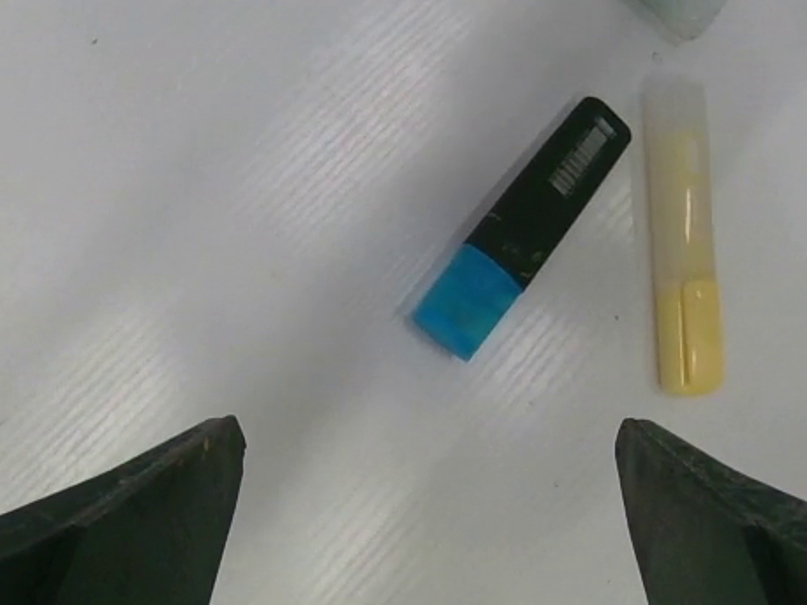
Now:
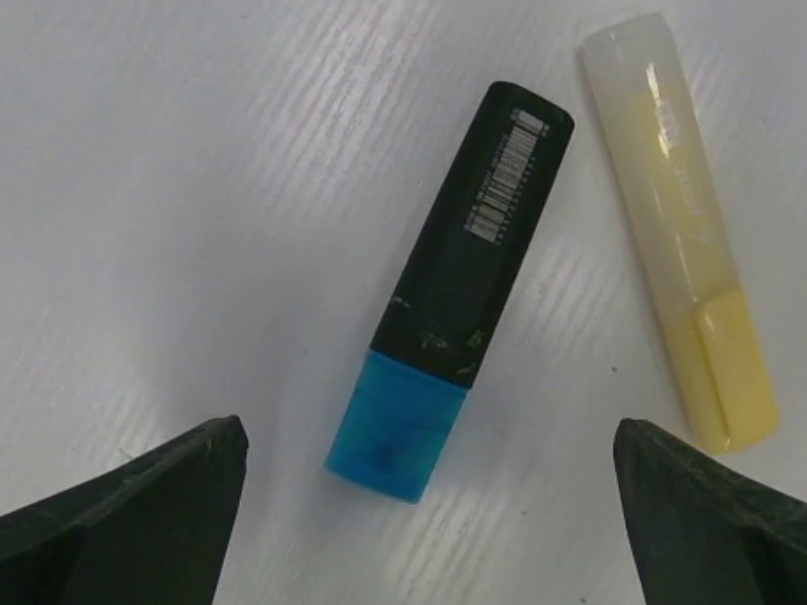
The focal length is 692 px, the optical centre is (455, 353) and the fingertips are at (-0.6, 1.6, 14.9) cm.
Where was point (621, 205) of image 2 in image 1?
[648, 205]
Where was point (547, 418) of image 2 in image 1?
[564, 337]
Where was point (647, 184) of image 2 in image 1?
[667, 194]
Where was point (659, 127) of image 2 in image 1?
[684, 158]
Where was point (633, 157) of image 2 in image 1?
[662, 174]
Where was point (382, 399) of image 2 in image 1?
[465, 276]
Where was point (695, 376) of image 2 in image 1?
[673, 334]
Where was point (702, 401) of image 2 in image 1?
[673, 356]
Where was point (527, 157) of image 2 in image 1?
[598, 148]
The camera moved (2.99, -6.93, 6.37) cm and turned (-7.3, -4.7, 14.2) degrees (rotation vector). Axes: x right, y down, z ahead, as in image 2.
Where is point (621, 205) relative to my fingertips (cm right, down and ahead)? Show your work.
Match in image 1: (648, 205)
Lens distortion: small
Corrected for the turn = (648, 205) rotated by (7.3, 4.7, -14.2) degrees = (663, 52)
Shift in y = 52 - 205 = -153 px
Pixels from centre = 52 - 353 = -301 px
Depth = (focal length * move down - pixels from centre * move ahead) / shift = (692 * (-6.93) - (-301) * 6.37) / (-153) = (-4795.56 - (-1917.37)) / (-153) = -2878.19 / (-153) = 18.8 cm
Right of the camera = (x - centre x) * depth / focal length = (621 - 455) * 18.8 / 692 = 4.5 cm
Down from the camera = (y - centre y) * depth / focal length = (205 - 353) * 18.8 / 692 = -4.0 cm
From the fingertips = (right, down, depth) - fingertips = (4.5, -4.0, 18.8) - (-0.6, 1.6, 14.9) = (5.1, -5.6, 3.9) cm
Between the fingers? no
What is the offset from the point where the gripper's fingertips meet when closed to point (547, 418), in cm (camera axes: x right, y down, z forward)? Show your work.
Match in image 1: (564, 337)
Lens distortion: small
Corrected for the turn = (564, 337) rotated by (7.3, 4.7, -14.2) degrees = (606, 214)
Shift in y = 214 - 418 = -204 px
Pixels from centre = 214 - 353 = -139 px
Depth = (focal length * move down - pixels from centre * move ahead) / shift = (692 * (-6.93) - (-139) * 6.37) / (-204) = (-4795.56 - (-885.43)) / (-204) = -3910.13 / (-204) = 19.2 cm
Right of the camera = (x - centre x) * depth / focal length = (547 - 455) * 19.2 / 692 = 2.6 cm
Down from the camera = (y - centre y) * depth / focal length = (418 - 353) * 19.2 / 692 = 1.8 cm
From the fingertips = (right, down, depth) - fingertips = (2.6, 1.8, 19.2) - (-0.6, 1.6, 14.9) = (3.2, 0.2, 4.3) cm
Between the fingers? no
